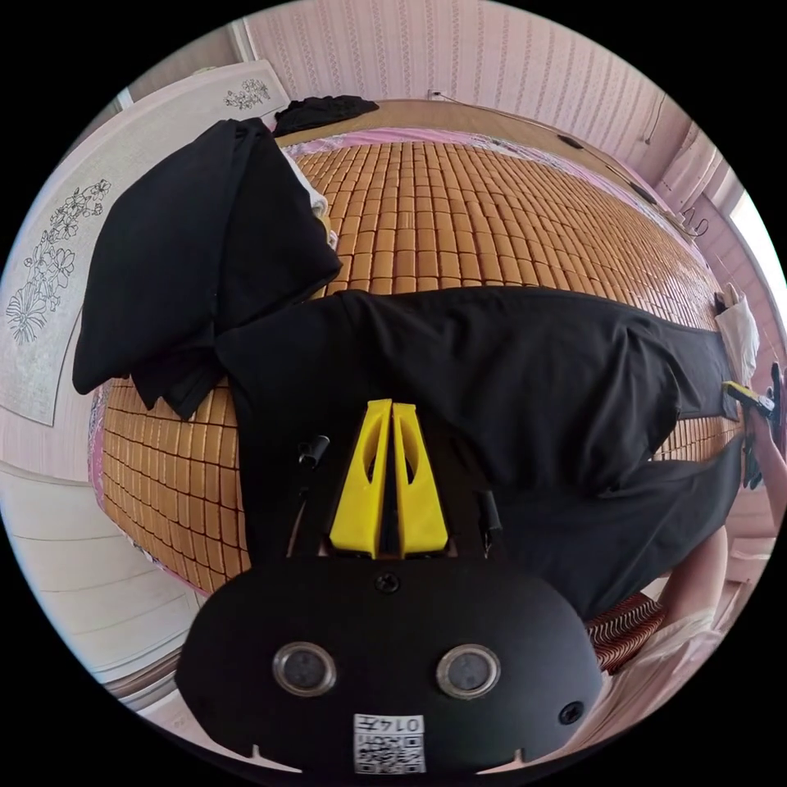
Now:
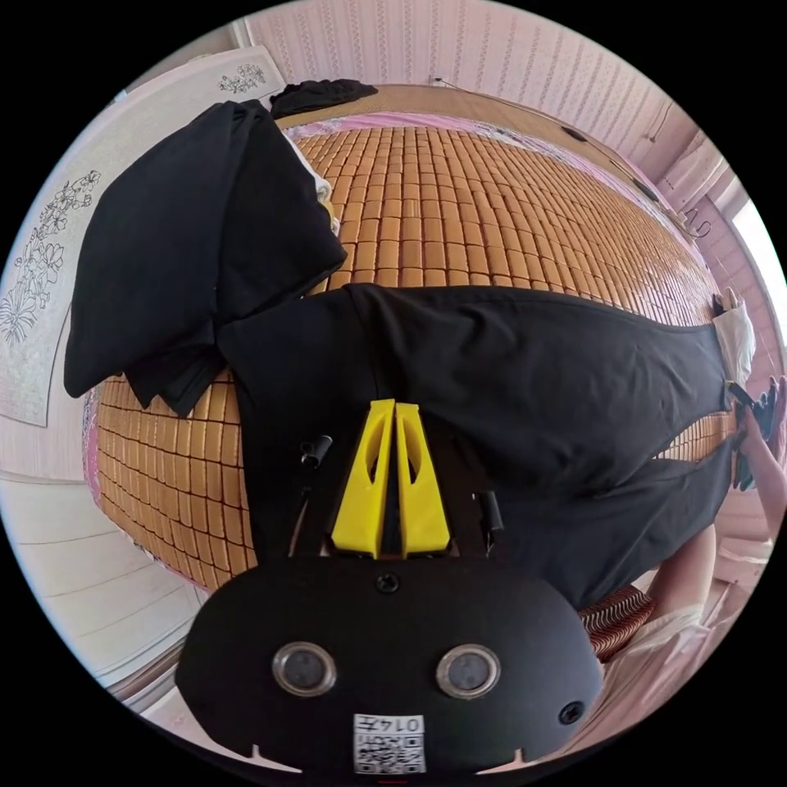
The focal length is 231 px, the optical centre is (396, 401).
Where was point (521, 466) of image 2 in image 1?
[517, 469]
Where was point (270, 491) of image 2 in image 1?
[264, 492]
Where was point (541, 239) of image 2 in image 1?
[534, 245]
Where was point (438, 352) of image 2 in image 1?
[430, 356]
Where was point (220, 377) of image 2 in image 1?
[222, 382]
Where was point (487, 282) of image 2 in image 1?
[476, 285]
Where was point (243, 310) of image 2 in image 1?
[243, 316]
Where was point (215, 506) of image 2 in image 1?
[212, 507]
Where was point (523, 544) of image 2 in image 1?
[522, 551]
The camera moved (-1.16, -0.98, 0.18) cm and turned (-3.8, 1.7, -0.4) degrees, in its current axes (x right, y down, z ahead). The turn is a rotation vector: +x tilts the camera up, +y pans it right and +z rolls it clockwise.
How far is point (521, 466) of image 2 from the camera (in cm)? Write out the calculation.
Same point in image 1: (517, 469)
Lens distortion: too large to triangulate
Estimated depth ~ 17.1 cm
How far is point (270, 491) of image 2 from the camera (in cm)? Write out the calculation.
Same point in image 1: (264, 492)
Lens distortion: too large to triangulate
Estimated depth ~ 17.1 cm
